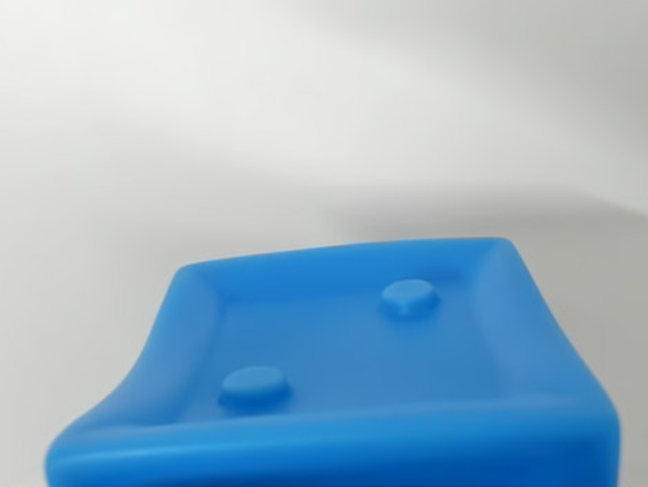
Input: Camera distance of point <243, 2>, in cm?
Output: 14.2
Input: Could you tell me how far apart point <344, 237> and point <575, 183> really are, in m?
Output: 0.051
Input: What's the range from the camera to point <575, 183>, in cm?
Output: 14.9
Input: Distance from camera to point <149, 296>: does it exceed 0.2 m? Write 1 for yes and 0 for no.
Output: 0
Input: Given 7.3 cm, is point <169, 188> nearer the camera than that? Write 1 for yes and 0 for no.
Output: 0
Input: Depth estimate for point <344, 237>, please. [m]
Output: 0.155
